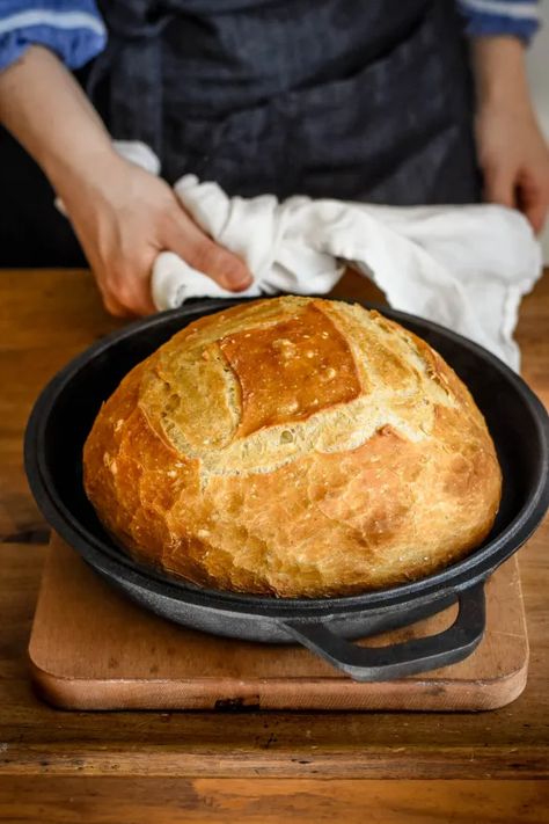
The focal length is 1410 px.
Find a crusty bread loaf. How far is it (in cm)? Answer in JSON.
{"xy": [295, 453], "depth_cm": 77.6}
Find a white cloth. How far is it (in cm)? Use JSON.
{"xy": [373, 242], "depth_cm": 99.1}
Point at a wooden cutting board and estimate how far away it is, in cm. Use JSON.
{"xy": [241, 671], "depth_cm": 80.0}
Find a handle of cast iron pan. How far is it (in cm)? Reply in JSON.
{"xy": [400, 653], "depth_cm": 73.6}
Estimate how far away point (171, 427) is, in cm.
80.4
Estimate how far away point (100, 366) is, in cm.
91.5
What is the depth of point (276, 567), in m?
0.770
